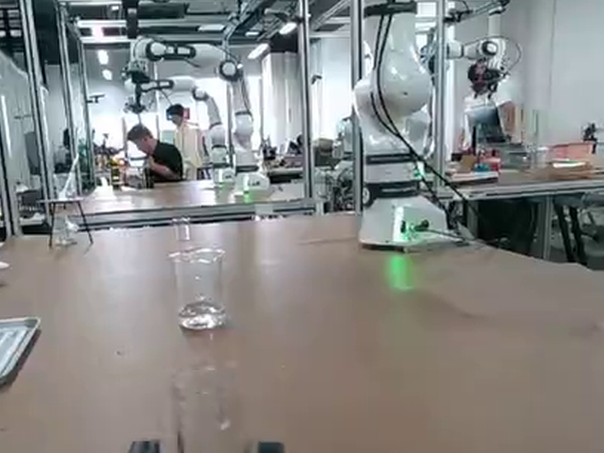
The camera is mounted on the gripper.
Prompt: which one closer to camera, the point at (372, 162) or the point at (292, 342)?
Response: The point at (292, 342)

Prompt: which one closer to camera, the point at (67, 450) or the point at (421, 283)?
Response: The point at (67, 450)

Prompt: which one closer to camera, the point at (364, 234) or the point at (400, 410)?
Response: The point at (400, 410)

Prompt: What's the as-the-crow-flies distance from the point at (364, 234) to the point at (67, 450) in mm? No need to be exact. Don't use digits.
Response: One thousand millimetres

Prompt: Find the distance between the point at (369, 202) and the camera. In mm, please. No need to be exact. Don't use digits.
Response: One thousand three hundred fifty-three millimetres

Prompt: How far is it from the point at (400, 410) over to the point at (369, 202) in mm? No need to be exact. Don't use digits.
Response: Eight hundred seventy-five millimetres

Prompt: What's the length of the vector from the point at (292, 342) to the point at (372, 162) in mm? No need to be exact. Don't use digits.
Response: Seven hundred fifteen millimetres

